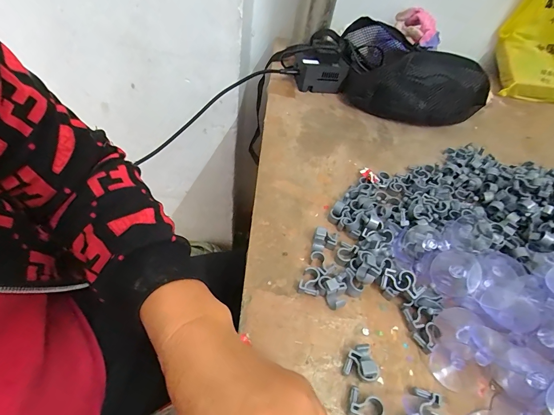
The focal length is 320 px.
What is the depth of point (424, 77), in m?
0.461
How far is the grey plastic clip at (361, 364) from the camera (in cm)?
24.9
